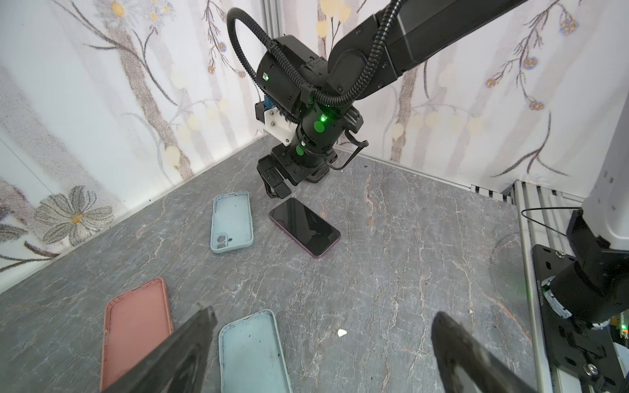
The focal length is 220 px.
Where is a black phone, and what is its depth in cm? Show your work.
Pixel: (315, 235)
Endpoints: (293, 238), (315, 213)
Apparent size = √((315 - 293)² + (238 - 213)²) = 33 px
Physical size ≈ 6.8 cm
Distance = focal length × physical size / apparent size = 220 × 6.8 / 33 = 45.3 cm
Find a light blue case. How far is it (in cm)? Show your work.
Pixel: (232, 223)
Endpoints: (211, 223), (251, 220)
Apparent size = √((251 - 211)² + (223 - 220)²) = 40 px
Physical size ≈ 8.0 cm
Distance = focal length × physical size / apparent size = 220 × 8.0 / 40 = 44.0 cm
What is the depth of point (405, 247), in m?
0.407
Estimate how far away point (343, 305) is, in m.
0.330
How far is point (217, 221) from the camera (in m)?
0.447
